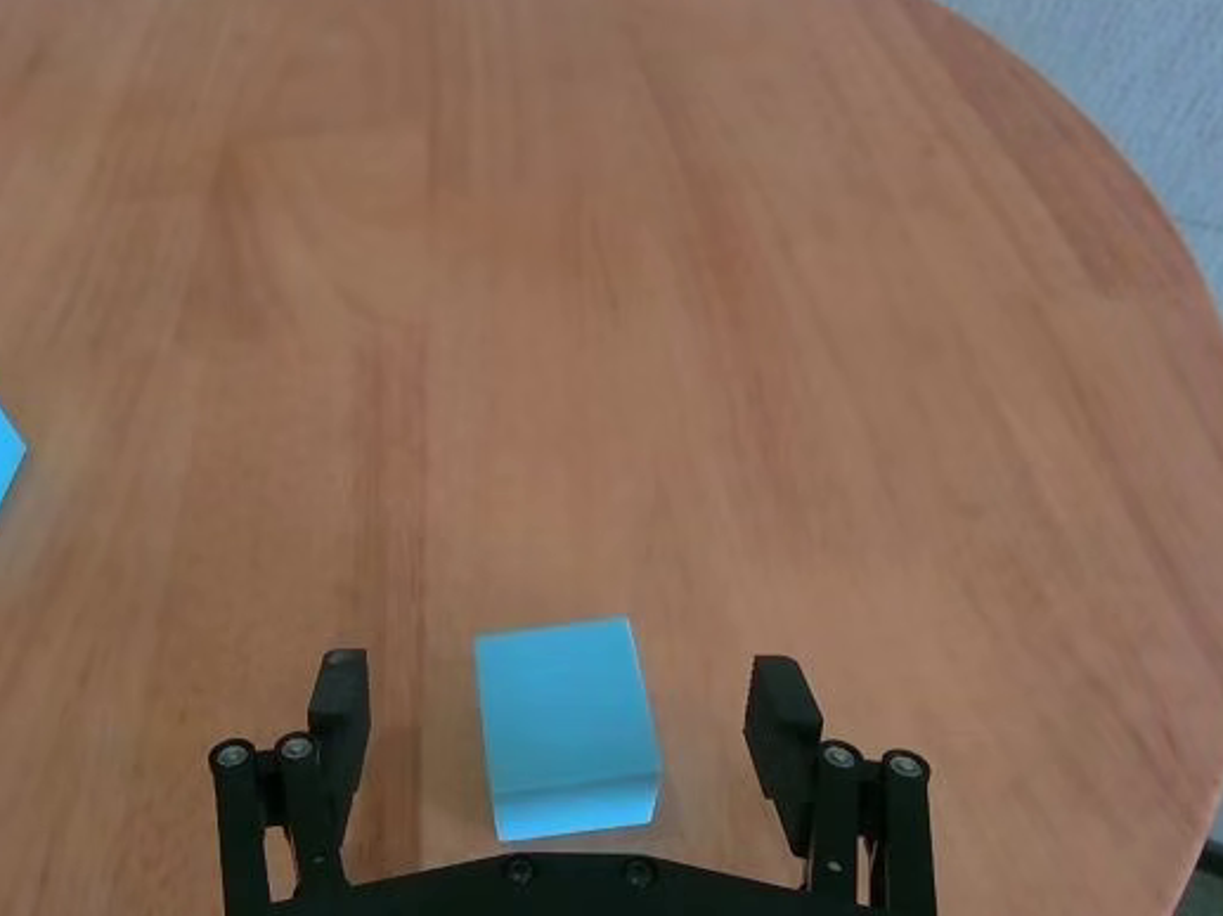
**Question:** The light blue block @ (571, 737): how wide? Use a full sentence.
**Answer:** The estimated width of the light blue block @ (571, 737) is 3 centimeters.

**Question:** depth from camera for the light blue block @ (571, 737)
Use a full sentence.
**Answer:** Looking through the camera, the light blue block @ (571, 737) is about 16 centimeters away.

